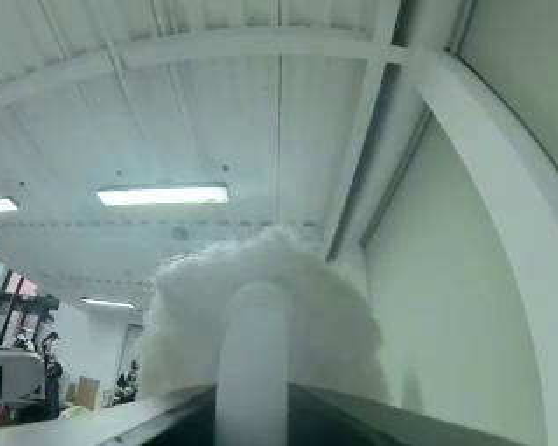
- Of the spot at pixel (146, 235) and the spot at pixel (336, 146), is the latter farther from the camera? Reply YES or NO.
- NO
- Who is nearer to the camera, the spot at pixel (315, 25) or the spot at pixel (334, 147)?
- the spot at pixel (315, 25)
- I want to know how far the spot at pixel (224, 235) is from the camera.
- 2.87m
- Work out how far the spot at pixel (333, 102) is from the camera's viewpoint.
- 1.80m
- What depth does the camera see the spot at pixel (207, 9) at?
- 1.31m
